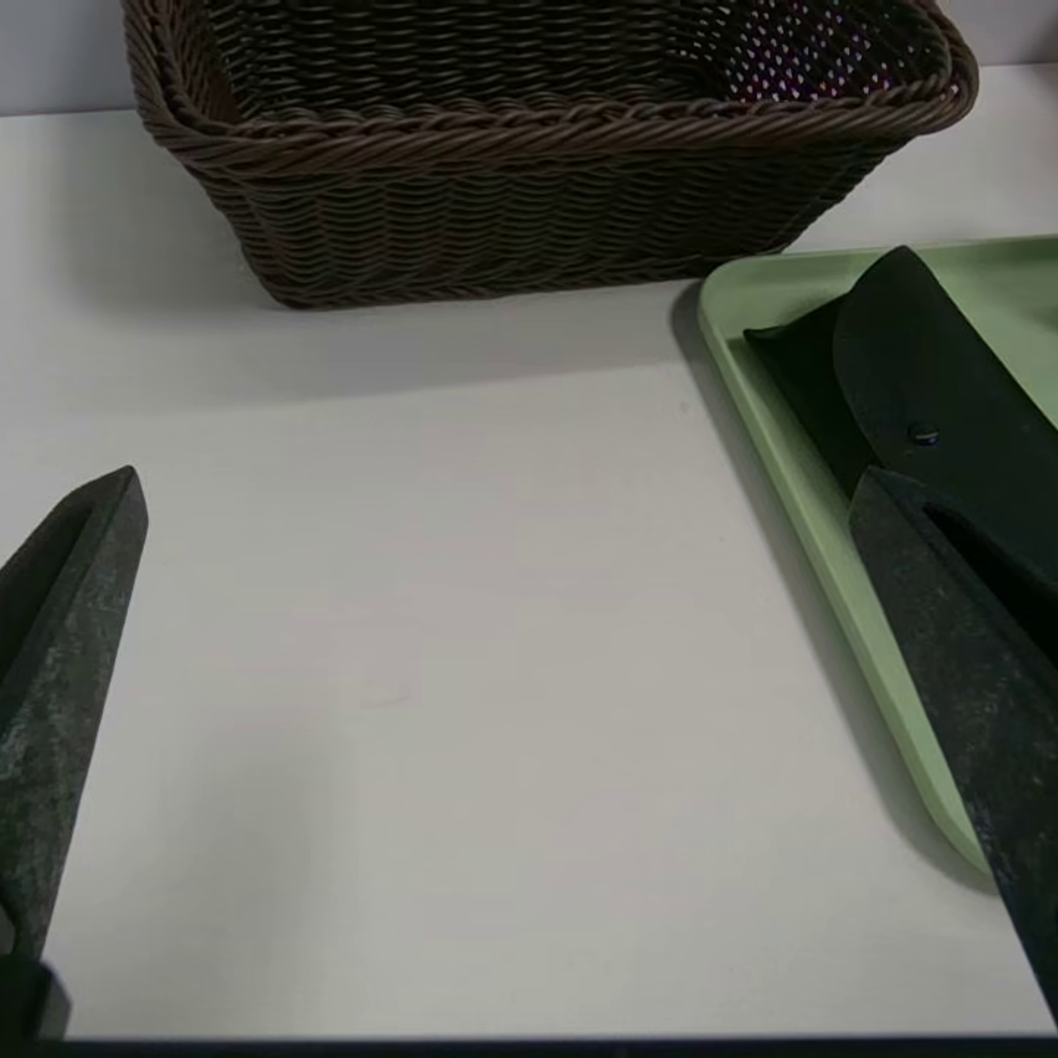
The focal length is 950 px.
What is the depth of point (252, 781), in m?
0.28
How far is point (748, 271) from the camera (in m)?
0.40
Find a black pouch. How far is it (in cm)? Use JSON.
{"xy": [908, 401], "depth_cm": 32.6}
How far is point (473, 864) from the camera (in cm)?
26.4
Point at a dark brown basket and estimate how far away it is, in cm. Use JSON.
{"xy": [444, 149], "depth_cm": 29.6}
